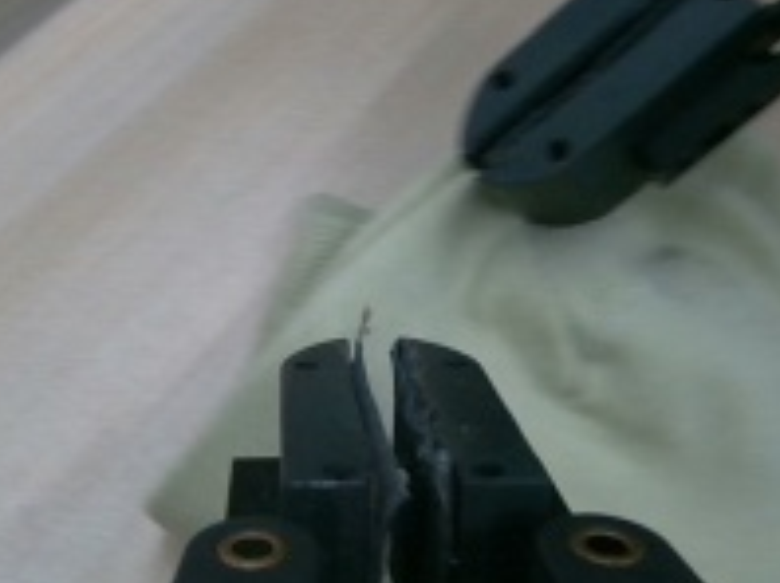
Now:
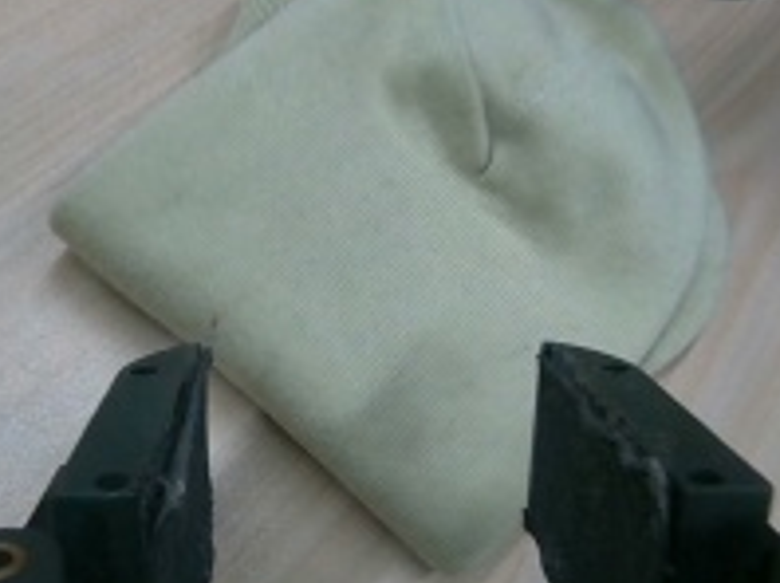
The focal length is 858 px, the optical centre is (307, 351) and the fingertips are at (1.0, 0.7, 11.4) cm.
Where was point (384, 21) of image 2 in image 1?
[458, 246]
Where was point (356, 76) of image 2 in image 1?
[431, 310]
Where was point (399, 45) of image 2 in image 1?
[473, 272]
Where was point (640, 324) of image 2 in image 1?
[772, 543]
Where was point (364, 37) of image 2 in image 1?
[434, 264]
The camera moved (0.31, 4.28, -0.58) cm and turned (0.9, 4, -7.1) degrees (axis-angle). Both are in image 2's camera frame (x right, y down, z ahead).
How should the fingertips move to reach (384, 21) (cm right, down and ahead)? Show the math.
Match in image 1: (458, 246)
Lens distortion: small
Corrected for the turn = (458, 246) rotated by (-0.9, -4, 7.1) degrees = (408, 276)
Shift in y = 276 - 21 = 255 px
Pixels from centre = 276 - 351 = -75 px
Depth = (focal length * move down - pixels from centre * move ahead) / shift = (858 * 4.28 - (-75) * (-0.58)) / 255 = (3672.24 - 43.5) / 255 = 3628.74 / 255 = 14.2 cm
Right of the camera = (x - centre x) * depth / focal length = (384 - 307) * 14.2 / 858 = 1.3 cm
Down from the camera = (y - centre y) * depth / focal length = (21 - 351) * 14.2 / 858 = -5.5 cm
Offset = (right, down, depth) - fingertips = (1.3, -5.5, 14.2) - (1.0, 0.7, 11.4) = (0.3, -6.2, 2.8) cm
Between the fingers? no
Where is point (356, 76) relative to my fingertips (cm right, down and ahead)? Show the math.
Match in image 1: (431, 310)
Lens distortion: small
Corrected for the turn = (431, 310) rotated by (-0.9, -4, 7.1) degrees = (374, 336)
Shift in y = 336 - 76 = 260 px
Pixels from centre = 336 - 351 = -15 px
Depth = (focal length * move down - pixels from centre * move ahead) / shift = (858 * 4.28 - (-15) * (-0.58)) / 260 = (3672.24 - 8.7) / 260 = 3663.54 / 260 = 14.1 cm
Right of the camera = (x - centre x) * depth / focal length = (356 - 307) * 14.1 / 858 = 0.8 cm
Down from the camera = (y - centre y) * depth / focal length = (76 - 351) * 14.1 / 858 = -4.5 cm
Offset = (right, down, depth) - fingertips = (0.8, -4.5, 14.1) - (1.0, 0.7, 11.4) = (-0.2, -5.2, 2.7) cm
Between the fingers? no
